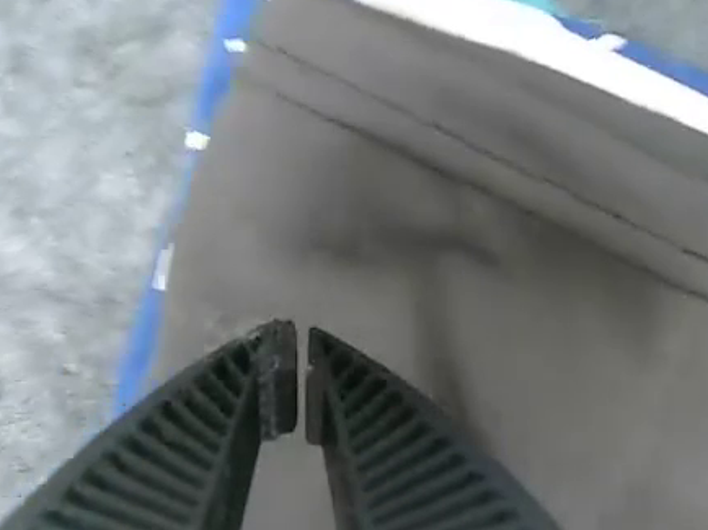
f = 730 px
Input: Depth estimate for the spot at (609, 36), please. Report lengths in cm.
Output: 16.4
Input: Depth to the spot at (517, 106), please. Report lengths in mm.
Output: 142
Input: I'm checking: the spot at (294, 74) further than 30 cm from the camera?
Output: No.
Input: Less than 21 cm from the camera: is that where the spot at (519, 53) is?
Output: Yes.
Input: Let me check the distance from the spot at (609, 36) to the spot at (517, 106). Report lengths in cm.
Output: 3.9
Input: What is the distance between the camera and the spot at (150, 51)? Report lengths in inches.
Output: 7.2
